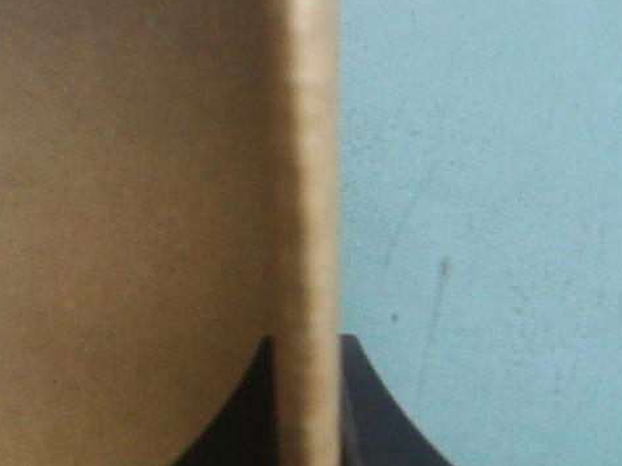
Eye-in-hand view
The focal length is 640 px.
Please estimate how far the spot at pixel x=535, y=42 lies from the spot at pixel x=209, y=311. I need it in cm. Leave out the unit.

28.8

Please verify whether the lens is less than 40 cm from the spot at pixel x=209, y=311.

Yes.

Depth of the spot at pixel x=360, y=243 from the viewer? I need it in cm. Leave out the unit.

34.9

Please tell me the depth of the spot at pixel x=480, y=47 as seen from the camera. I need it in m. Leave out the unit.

0.363

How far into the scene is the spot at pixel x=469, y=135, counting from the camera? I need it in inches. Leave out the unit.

14.1

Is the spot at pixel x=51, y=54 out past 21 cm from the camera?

No.

